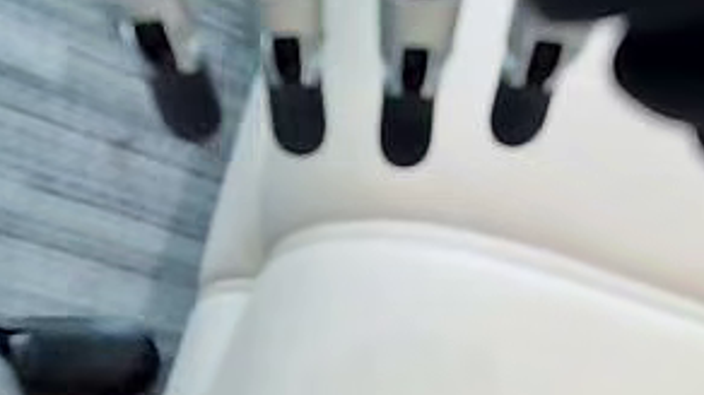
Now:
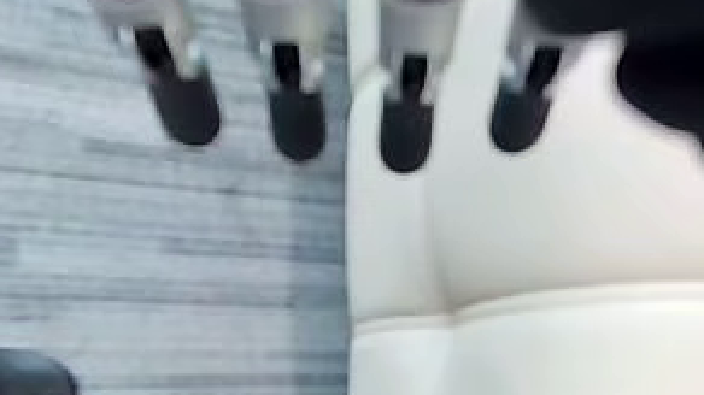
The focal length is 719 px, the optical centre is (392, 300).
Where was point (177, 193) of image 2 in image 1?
[61, 132]
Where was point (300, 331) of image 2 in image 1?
[158, 305]
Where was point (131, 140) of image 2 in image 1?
[27, 68]
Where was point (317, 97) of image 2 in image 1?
on the gripper
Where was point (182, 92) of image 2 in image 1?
on the gripper
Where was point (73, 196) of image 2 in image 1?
out of view
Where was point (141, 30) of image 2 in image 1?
on the gripper
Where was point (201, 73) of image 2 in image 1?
on the gripper
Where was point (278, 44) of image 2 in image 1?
on the gripper
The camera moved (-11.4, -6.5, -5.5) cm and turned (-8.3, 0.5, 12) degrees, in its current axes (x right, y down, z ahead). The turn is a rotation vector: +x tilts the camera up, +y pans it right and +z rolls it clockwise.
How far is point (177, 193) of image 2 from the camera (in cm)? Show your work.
Same point in image 1: (61, 132)
Lens distortion: small
With the camera's turn undone = (61, 132) rotated by (8.3, -0.5, -12) degrees = (0, 95)
Disparity in x = 0 - 177 = -177 px
Pixels from centre = 0 - 392 = -392 px
Depth = (focal length * move right - pixels from centre * move ahead) / disparity = (719 * (-11.4) - (-392) * (-5.5)) / (-177) = (-8196.6 - 2156) / (-177) = -10352.6 / (-177) = 58.5 cm
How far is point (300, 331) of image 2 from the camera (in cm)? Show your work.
Same point in image 1: (158, 305)
Lens distortion: small
With the camera's turn undone = (158, 305) rotated by (8.3, -0.5, -12) degrees = (145, 251)
Disparity in x = 145 - 300 = -155 px
Pixels from centre = 145 - 392 = -247 px
Depth = (focal length * move right - pixels from centre * move ahead) / disparity = (719 * (-11.4) - (-247) * (-5.5)) / (-155) = (-8196.6 - 1358.5) / (-155) = -9555.1 / (-155) = 61.6 cm
